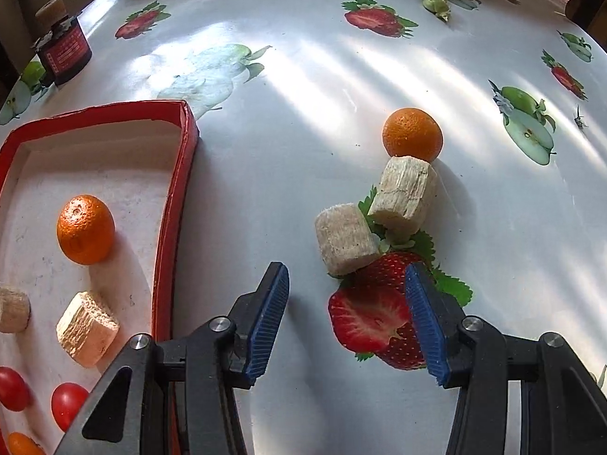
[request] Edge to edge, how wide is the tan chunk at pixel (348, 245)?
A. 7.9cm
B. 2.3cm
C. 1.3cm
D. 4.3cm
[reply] B
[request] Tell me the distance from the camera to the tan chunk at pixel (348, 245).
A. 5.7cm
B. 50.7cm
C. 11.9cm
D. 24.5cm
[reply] C
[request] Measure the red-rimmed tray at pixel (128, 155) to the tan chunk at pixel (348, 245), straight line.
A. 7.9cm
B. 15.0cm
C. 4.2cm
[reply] B
